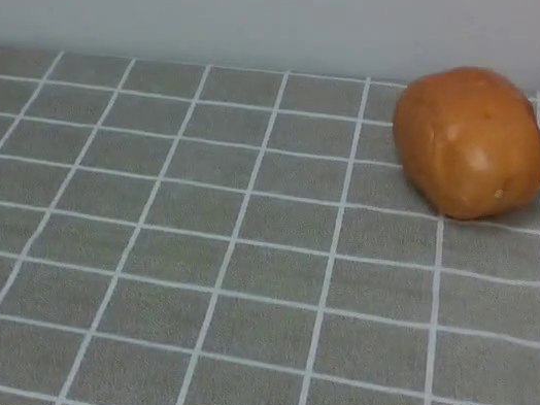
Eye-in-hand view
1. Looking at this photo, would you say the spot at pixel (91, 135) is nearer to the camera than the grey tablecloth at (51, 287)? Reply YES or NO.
NO
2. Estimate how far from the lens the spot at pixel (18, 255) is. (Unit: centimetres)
41.3 centimetres
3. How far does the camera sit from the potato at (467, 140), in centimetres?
42.1 centimetres
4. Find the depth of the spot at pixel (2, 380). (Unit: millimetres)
354 millimetres
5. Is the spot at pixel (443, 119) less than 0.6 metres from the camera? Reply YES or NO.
YES
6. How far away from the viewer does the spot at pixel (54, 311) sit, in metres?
0.387 metres
